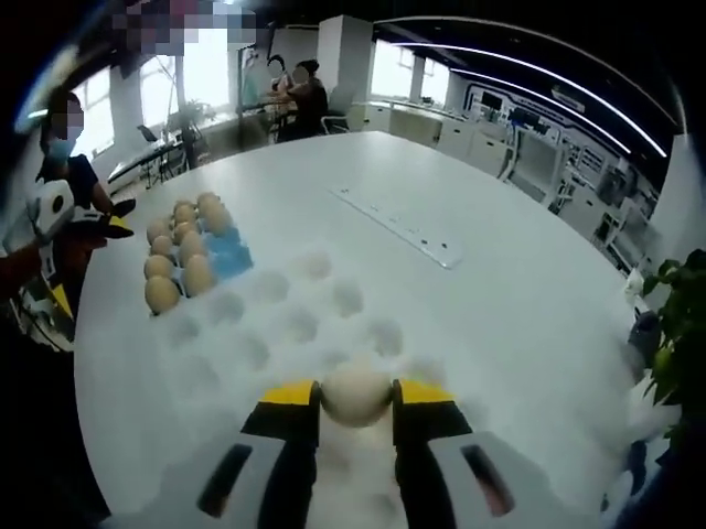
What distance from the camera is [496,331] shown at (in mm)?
240

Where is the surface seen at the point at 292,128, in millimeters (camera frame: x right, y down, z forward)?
(-579, -1324, 1774)

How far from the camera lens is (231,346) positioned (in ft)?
0.576

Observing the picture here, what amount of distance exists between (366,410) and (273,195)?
17.01 inches

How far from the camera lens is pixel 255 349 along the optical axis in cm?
17.8

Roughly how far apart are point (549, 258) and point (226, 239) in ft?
1.938

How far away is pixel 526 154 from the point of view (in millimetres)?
1210

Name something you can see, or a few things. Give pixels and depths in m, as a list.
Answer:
- white tray [276, 320]: 0.201 m
- blue egg tray [226, 256]: 0.248 m

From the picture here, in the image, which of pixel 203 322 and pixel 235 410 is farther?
pixel 203 322

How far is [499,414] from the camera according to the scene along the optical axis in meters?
0.165

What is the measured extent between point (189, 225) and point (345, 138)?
0.764m

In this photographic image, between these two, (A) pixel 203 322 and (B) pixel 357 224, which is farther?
(B) pixel 357 224

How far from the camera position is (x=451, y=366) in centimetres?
18.1

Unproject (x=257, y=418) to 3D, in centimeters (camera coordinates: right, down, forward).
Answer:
(-3.5, 5.1, 6.5)

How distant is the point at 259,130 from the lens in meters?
1.721

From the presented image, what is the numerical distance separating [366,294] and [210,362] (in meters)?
0.163

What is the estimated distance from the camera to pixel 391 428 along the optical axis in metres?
0.141

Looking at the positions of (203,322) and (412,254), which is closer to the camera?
(203,322)
